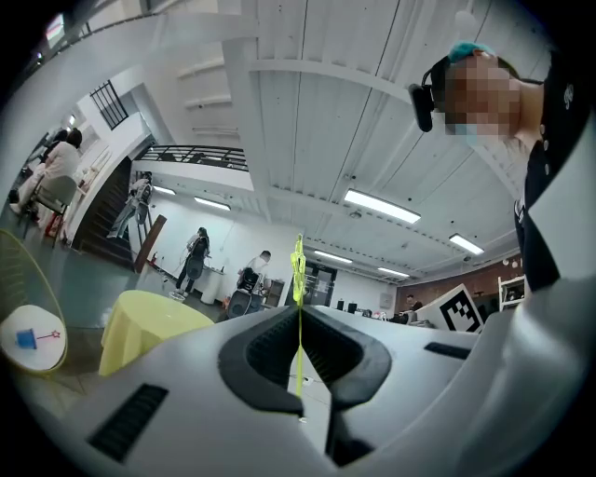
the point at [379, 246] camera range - 3.41m.
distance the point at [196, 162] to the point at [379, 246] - 5.40m.
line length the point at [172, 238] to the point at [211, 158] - 2.49m.
